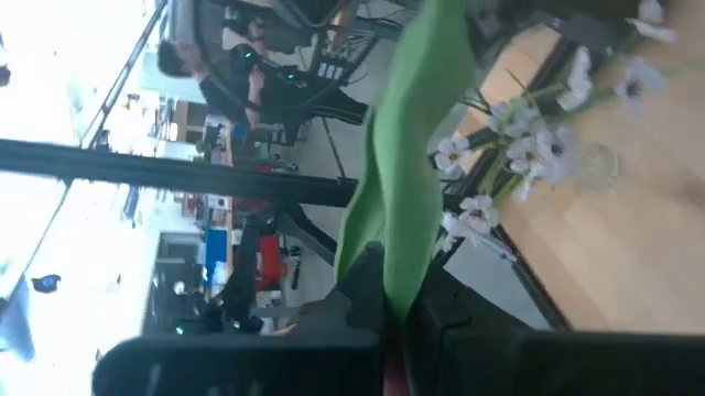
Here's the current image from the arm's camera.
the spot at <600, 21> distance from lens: 454 millimetres
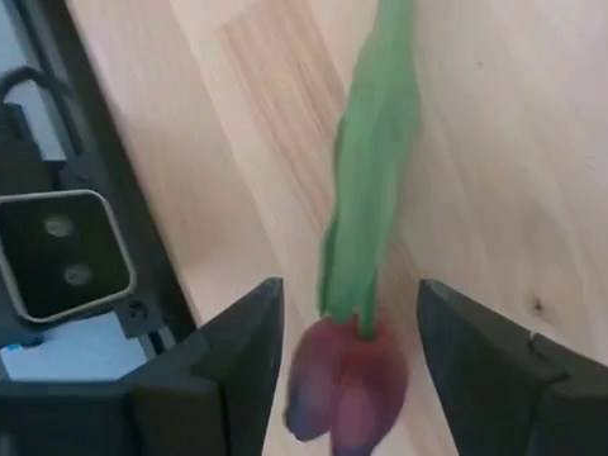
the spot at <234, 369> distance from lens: 62 millimetres
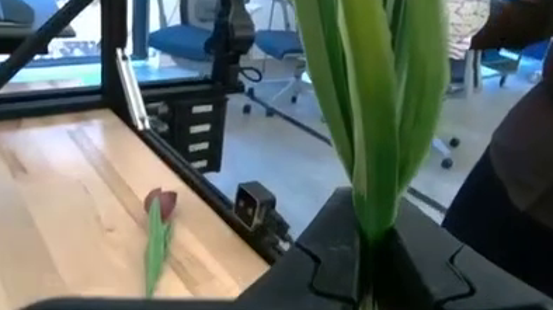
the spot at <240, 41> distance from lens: 964 millimetres
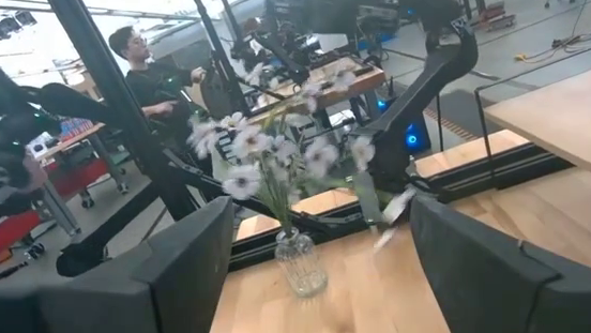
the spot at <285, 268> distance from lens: 533 millimetres
